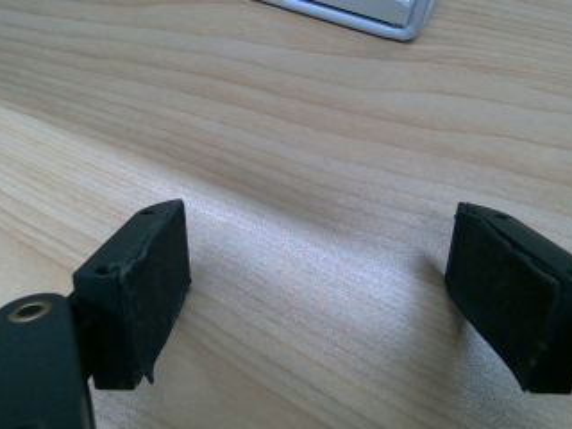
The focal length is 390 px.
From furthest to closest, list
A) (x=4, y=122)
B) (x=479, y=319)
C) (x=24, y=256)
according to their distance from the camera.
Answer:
(x=4, y=122) > (x=24, y=256) > (x=479, y=319)

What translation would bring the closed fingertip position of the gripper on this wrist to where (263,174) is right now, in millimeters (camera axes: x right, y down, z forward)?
(-16, -19, 9)

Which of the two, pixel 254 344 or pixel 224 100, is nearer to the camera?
pixel 254 344

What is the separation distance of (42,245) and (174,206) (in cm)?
5.3

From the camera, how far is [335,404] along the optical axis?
9.1 cm

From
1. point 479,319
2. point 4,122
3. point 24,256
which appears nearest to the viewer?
point 479,319

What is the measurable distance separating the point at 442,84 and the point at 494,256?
8.6 centimetres

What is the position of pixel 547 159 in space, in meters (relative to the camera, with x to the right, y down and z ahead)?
(0.085, -0.018, 0.125)

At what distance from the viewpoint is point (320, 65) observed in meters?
0.144

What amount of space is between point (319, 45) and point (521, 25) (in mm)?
83

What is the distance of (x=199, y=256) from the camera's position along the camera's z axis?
109 mm

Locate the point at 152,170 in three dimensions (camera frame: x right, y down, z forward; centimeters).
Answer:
(-4.2, -1.4, 12.2)

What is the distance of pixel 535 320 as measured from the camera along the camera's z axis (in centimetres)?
6.5

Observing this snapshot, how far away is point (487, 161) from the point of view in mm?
124

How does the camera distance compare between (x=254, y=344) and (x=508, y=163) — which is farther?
(x=508, y=163)

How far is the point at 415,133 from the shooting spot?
12.9 cm

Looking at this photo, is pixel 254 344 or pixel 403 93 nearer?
pixel 254 344

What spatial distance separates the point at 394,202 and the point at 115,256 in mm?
81

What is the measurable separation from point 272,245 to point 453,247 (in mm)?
47

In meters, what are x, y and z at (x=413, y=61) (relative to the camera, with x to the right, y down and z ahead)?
(0.048, -0.057, 0.145)

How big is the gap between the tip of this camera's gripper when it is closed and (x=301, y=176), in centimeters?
2.1

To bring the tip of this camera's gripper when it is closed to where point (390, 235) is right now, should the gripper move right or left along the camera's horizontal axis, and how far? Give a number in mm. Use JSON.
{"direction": "right", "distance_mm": 21}

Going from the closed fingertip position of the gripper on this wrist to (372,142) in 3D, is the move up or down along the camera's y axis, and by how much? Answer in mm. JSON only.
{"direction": "up", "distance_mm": 30}

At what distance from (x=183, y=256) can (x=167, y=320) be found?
0.050 ft

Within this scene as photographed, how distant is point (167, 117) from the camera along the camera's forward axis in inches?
5.21

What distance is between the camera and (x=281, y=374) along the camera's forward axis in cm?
9.4

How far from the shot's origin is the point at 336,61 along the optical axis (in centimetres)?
14.5
